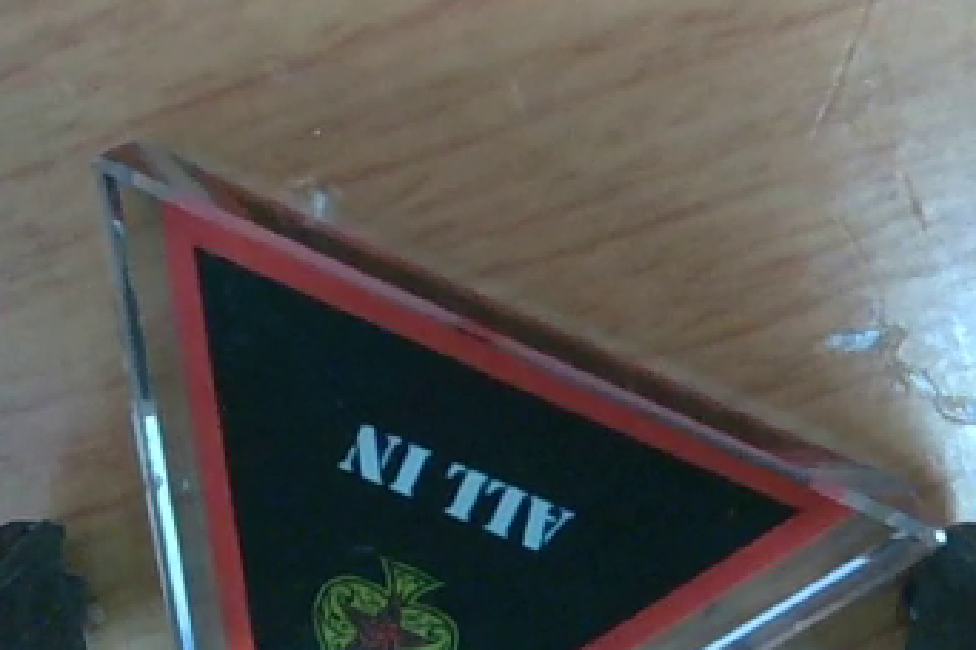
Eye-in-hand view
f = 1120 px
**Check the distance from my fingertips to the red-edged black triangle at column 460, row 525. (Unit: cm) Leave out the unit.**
1.0

